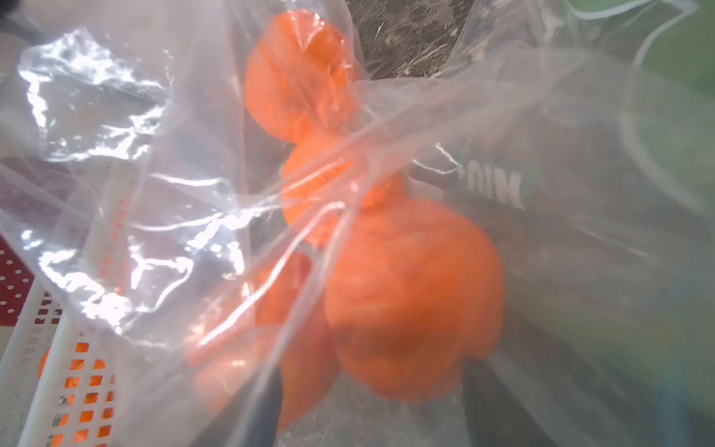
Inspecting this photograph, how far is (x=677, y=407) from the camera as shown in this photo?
0.305ft

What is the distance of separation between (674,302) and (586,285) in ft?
0.083

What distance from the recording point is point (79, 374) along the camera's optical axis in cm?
22.0

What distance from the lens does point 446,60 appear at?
7.62 inches

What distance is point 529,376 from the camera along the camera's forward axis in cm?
12.1

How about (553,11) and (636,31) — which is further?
(553,11)

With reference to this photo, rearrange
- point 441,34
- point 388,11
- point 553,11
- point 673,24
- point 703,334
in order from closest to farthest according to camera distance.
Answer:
point 703,334 → point 673,24 → point 553,11 → point 441,34 → point 388,11

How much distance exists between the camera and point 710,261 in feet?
0.313

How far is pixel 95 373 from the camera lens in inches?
9.04

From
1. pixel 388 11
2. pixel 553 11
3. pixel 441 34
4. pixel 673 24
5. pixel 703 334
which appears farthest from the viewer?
pixel 388 11

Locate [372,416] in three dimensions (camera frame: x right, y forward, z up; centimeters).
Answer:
(0.9, 16.2, -9.7)

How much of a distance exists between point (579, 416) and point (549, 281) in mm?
47

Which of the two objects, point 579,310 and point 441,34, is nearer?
point 579,310

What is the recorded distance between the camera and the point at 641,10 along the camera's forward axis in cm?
12.4

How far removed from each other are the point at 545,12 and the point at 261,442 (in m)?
0.225

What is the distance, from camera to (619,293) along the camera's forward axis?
10.9 cm

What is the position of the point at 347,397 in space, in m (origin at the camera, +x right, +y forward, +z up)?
(-0.005, 0.175, -0.095)

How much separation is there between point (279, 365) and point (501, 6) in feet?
0.732

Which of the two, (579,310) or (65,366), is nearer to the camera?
(579,310)

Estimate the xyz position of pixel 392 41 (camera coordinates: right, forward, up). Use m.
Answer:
(0.030, 0.237, 0.142)

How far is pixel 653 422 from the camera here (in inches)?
3.77

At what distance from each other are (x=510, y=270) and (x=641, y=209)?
54 millimetres

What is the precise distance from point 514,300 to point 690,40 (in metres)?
0.125
